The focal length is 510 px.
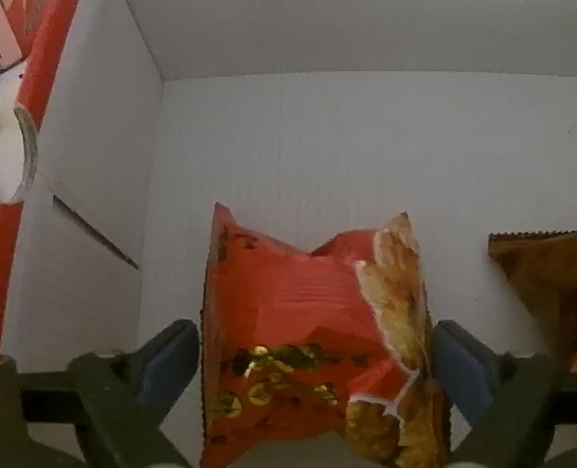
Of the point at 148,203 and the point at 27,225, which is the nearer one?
the point at 27,225

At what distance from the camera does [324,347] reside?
0.14 m

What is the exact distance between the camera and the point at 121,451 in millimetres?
65

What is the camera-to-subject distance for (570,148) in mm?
212

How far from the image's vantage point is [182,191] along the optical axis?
22.3 centimetres

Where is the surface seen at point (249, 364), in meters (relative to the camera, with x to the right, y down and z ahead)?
(-0.011, 0.036, 0.136)

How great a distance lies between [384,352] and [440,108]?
0.13 metres

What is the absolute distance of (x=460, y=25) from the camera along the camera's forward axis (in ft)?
0.66

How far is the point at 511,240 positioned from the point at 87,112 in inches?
6.53

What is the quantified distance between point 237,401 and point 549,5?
0.20 m

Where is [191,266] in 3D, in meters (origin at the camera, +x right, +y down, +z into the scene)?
(-0.041, 0.014, 0.213)

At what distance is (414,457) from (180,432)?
100mm

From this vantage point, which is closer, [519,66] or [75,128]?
[75,128]

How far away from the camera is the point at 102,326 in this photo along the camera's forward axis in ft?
0.55

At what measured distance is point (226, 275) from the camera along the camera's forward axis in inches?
5.87

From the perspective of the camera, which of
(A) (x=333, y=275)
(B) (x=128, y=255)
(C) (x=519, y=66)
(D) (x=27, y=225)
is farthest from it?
(C) (x=519, y=66)

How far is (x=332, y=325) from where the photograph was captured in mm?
138
